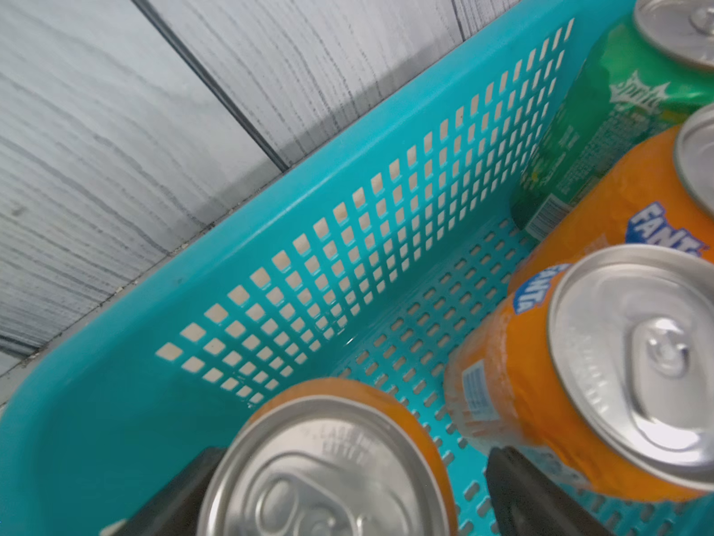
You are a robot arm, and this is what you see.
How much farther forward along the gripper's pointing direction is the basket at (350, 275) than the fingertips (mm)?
79 mm more.
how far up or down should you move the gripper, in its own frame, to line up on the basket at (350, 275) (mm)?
It's 22 mm up.
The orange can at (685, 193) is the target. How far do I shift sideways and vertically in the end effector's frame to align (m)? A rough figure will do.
You'd move 0.10 m right and 0.07 m up.
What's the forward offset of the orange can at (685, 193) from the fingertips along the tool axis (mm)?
The orange can at (685, 193): 29 mm.
